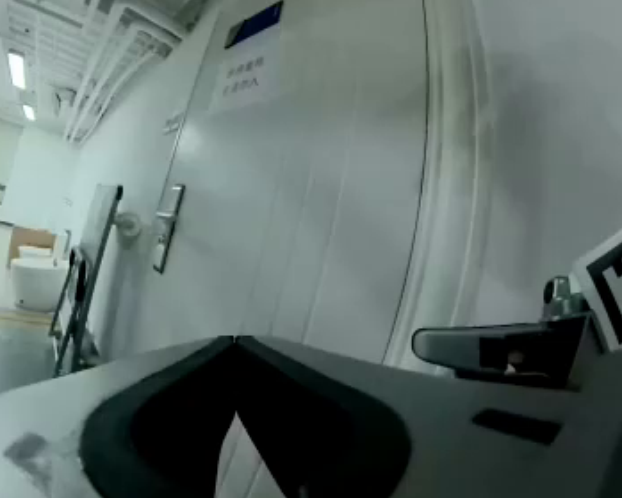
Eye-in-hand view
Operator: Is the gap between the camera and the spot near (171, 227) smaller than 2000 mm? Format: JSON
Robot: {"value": true}
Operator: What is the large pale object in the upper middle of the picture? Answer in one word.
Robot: Door
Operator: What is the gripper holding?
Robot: Nothing
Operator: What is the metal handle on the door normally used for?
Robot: Opening and closing the door
